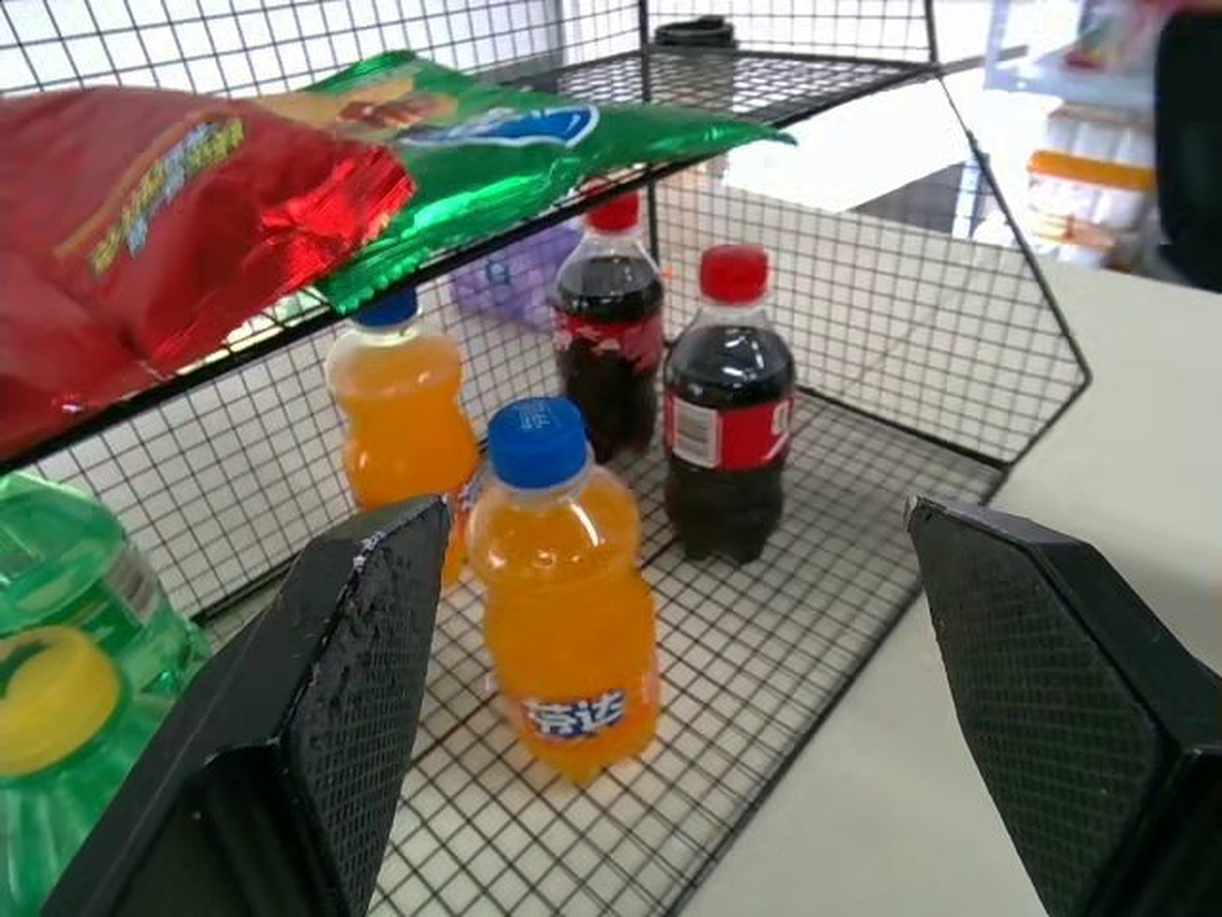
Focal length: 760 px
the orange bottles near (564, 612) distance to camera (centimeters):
23.4
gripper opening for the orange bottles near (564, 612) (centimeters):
5.1
